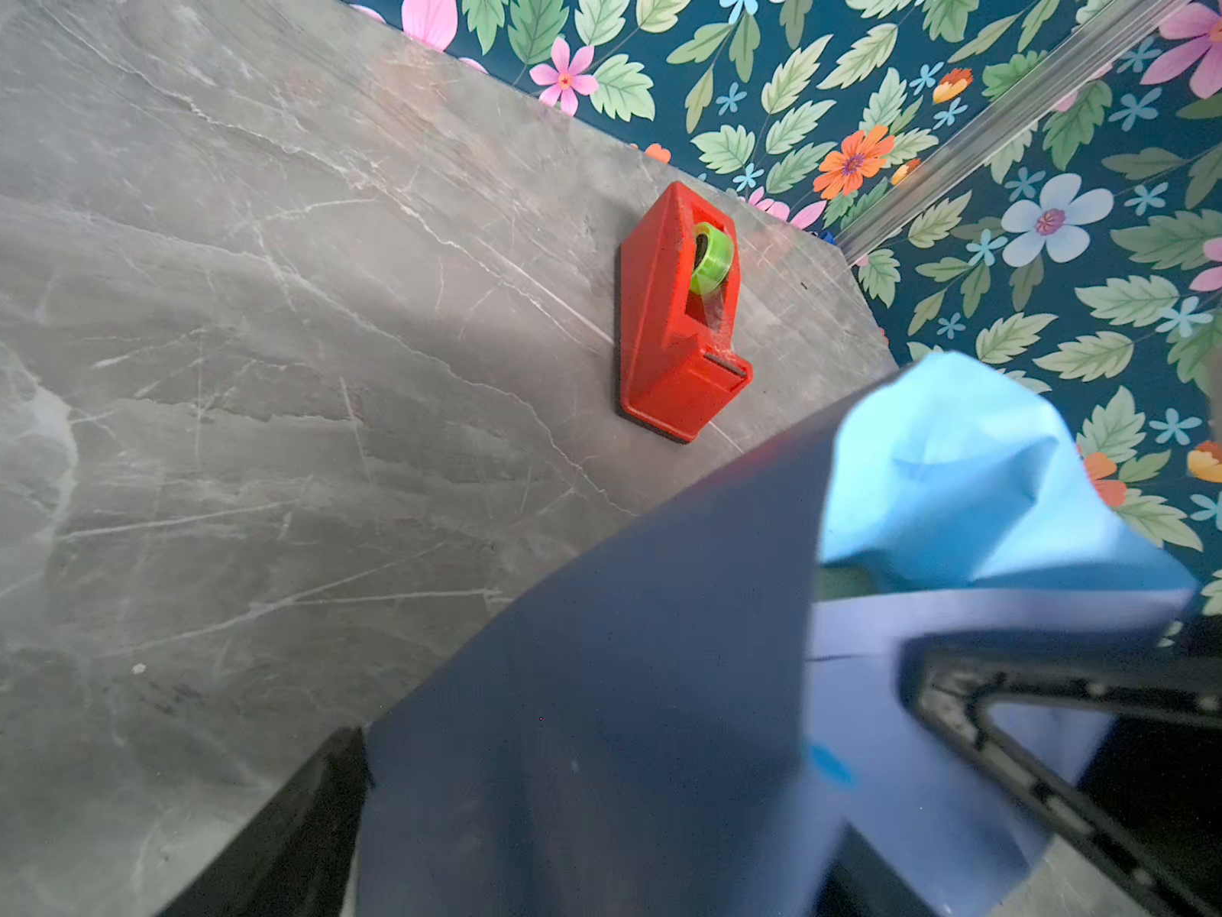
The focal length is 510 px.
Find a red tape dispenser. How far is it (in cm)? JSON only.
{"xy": [681, 374], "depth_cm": 29.7}
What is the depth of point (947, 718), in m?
0.124
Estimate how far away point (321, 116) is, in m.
0.302
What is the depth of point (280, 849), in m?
0.067
